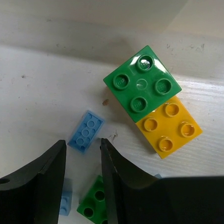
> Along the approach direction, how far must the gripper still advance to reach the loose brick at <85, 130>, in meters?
0.010 meters.
